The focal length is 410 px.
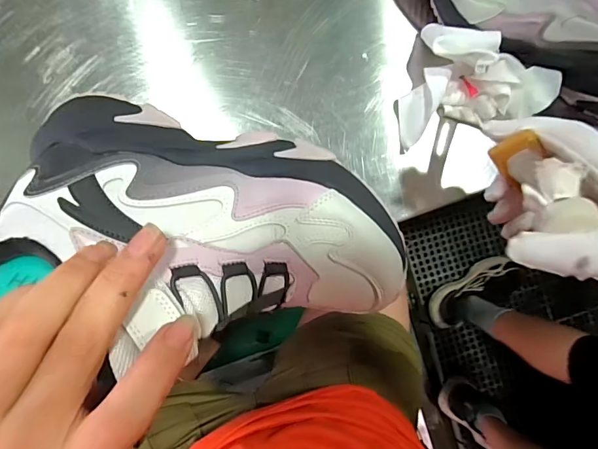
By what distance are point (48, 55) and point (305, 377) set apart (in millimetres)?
404

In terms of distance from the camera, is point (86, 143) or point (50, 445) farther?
point (86, 143)

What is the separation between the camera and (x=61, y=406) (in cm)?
15.4

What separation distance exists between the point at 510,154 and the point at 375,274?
4.40 inches

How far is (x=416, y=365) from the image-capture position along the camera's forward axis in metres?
0.534

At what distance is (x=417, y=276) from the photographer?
3.661 ft

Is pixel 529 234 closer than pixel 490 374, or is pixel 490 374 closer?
pixel 529 234

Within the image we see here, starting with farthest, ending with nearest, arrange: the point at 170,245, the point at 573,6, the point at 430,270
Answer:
the point at 430,270 → the point at 573,6 → the point at 170,245

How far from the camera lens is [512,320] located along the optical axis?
90.2cm

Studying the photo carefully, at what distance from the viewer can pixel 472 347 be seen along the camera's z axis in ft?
3.667

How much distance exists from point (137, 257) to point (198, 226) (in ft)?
0.140

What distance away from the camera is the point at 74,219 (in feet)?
0.640

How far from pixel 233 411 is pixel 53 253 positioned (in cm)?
32.5

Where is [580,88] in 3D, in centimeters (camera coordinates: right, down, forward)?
(22.4, -10.8, 32.5)

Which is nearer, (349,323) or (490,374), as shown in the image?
(349,323)

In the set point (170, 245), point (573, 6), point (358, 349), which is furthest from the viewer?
point (358, 349)

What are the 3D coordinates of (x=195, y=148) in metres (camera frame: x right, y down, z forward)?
(-0.057, -0.042, 0.226)

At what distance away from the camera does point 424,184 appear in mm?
331

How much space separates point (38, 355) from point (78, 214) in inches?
2.73

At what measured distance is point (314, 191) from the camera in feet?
0.725

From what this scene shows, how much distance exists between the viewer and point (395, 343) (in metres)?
0.524

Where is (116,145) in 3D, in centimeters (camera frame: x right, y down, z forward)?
(-9.7, -4.2, 21.8)

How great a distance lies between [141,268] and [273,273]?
0.073m
